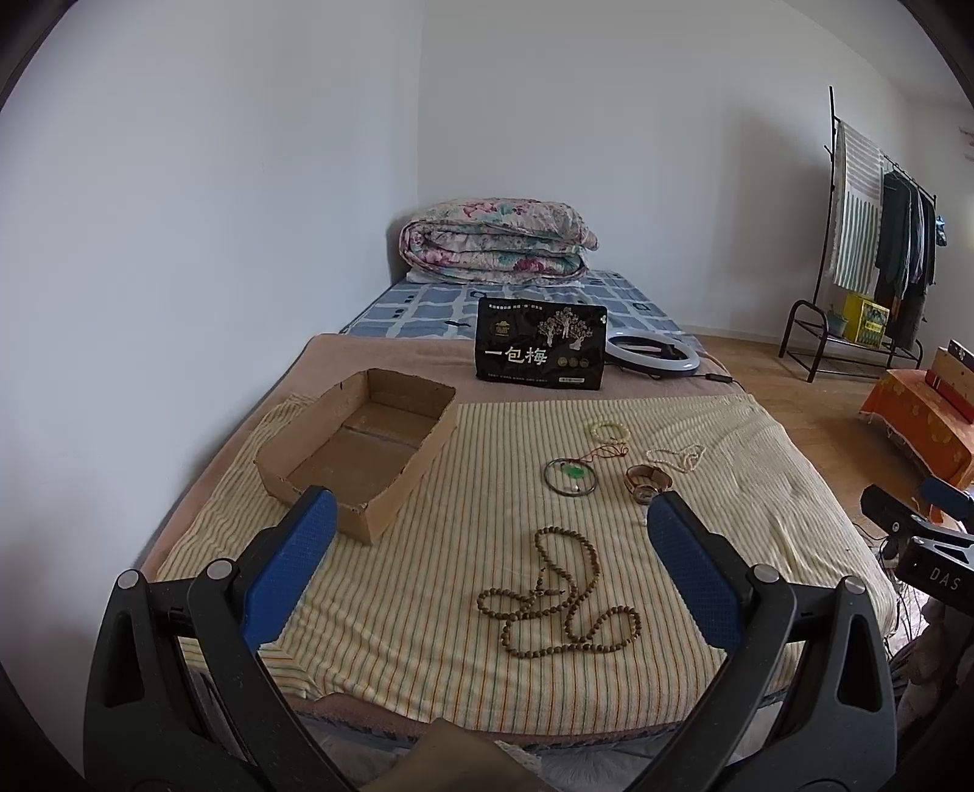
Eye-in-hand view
Does the black snack bag fit in 10 cm of space side to side?
[1] No
[2] Yes
[1]
The length of the black snack bag is what?
[1] 5.9 cm
[2] 11.8 cm
[3] 3.0 cm
[4] 23.6 cm
[4]
Range to the cardboard box @ (370, 438)?
[1] 51.9 cm
[2] 6.3 cm
[3] 25.7 cm
[4] 12.7 cm
[1]
